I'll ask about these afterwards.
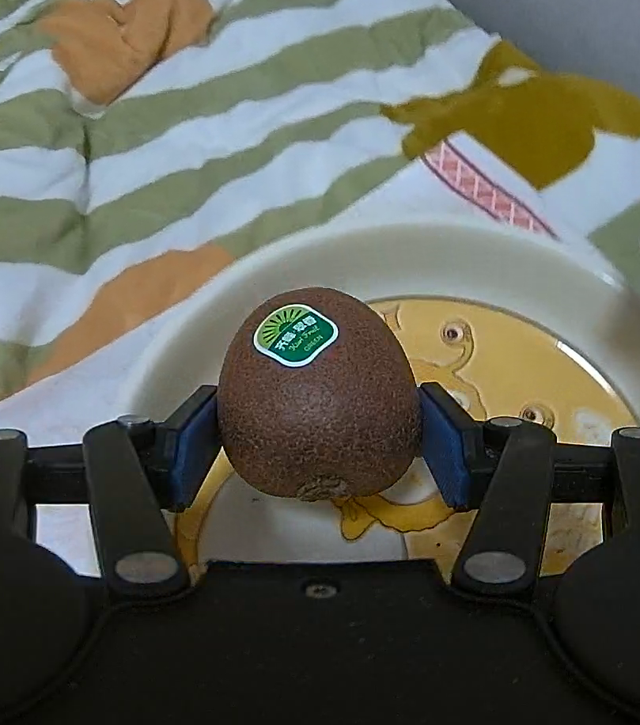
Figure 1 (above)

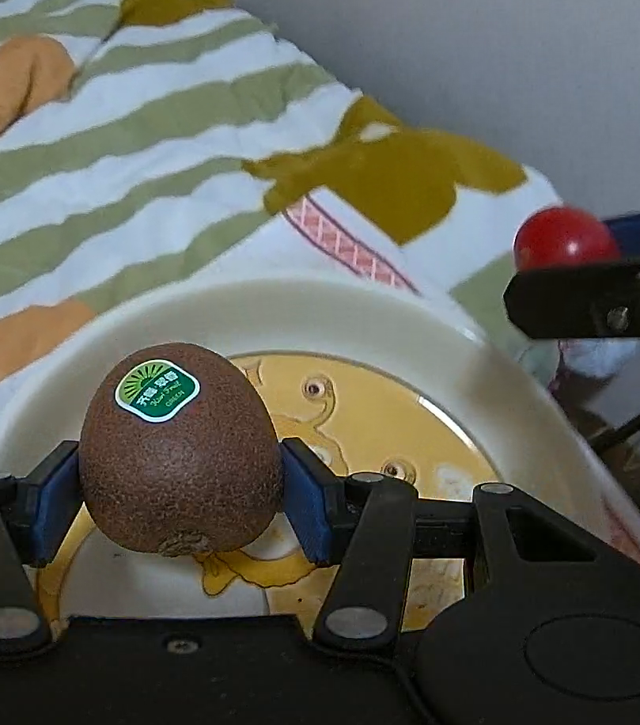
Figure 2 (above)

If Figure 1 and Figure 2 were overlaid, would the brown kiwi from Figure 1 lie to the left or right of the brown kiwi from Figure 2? Right
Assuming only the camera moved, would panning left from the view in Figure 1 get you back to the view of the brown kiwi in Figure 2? No
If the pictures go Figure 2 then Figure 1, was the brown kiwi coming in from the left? Yes
